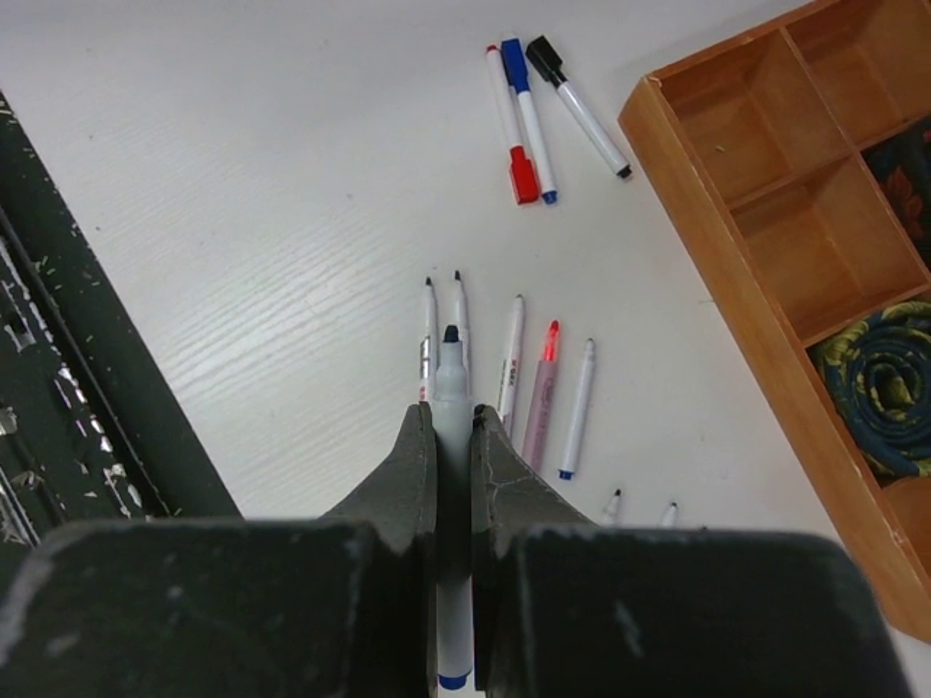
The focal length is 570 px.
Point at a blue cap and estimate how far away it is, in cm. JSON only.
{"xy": [515, 66], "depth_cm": 35.1}
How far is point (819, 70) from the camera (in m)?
0.364
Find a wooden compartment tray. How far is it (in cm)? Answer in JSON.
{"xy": [748, 131], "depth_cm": 35.8}
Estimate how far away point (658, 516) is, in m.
0.330
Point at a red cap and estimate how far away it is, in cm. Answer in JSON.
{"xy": [521, 167], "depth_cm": 34.6}
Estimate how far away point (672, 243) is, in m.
0.351
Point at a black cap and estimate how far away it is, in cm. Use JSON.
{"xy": [541, 54], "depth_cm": 35.2}
